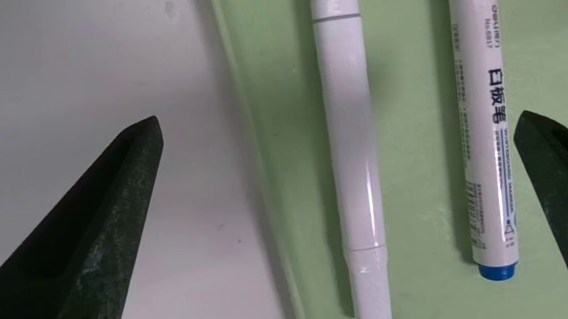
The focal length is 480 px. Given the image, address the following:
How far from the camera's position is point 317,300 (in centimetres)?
19.1

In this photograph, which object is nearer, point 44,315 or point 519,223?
point 44,315

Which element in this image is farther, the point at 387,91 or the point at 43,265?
the point at 387,91

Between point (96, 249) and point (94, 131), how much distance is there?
0.334 feet

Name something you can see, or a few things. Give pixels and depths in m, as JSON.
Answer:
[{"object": "black-cap marker", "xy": [348, 173], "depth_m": 0.165}, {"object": "blue-cap marker", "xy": [484, 122], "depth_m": 0.161}]

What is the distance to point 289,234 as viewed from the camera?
18.5 centimetres

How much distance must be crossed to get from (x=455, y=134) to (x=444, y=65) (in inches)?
1.05

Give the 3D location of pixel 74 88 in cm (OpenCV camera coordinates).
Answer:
(-7.4, -2.5, 17.0)

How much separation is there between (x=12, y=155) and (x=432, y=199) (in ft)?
0.52

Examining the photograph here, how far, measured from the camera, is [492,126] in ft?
0.53

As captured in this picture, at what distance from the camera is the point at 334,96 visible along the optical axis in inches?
6.28

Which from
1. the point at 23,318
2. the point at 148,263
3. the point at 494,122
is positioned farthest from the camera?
the point at 148,263

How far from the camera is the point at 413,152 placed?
179 mm

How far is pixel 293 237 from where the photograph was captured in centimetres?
18.5

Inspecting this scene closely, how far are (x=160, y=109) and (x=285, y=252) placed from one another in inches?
2.84

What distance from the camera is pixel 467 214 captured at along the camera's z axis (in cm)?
18.5

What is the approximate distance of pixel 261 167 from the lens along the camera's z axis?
0.587 ft

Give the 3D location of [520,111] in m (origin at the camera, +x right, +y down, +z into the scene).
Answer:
(0.090, -0.018, 0.177)
